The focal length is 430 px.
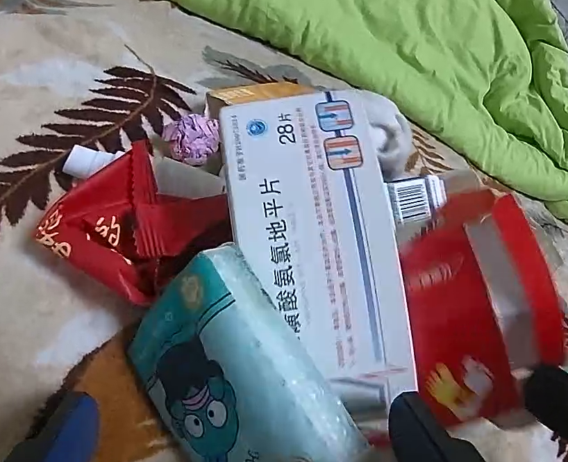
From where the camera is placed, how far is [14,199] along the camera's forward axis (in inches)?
6.02

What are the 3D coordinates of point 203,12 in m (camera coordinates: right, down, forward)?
(-0.077, -0.228, 0.397)

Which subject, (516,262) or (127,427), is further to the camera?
(516,262)

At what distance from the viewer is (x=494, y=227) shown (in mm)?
168

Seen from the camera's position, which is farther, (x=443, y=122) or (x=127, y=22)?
(x=443, y=122)

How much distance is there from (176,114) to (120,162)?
11.0cm

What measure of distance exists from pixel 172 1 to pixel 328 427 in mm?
426

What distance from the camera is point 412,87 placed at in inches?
18.38

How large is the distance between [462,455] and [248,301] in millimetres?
70

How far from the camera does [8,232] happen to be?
14.2cm

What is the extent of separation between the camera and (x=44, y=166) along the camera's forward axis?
0.17 m

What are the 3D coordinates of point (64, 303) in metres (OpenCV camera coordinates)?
(-0.079, 0.025, 0.138)

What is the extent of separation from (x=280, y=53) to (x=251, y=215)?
345mm

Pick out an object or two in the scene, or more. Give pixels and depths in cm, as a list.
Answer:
- crumpled purple foil ball (194, 140): 21.6 cm
- light blue tissue pack (241, 375): 11.1 cm
- white medicine box (310, 229): 13.9 cm

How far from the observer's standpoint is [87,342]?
0.13 m

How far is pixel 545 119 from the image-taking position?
56.7 cm

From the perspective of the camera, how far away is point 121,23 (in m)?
0.30

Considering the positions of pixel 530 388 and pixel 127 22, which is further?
pixel 127 22
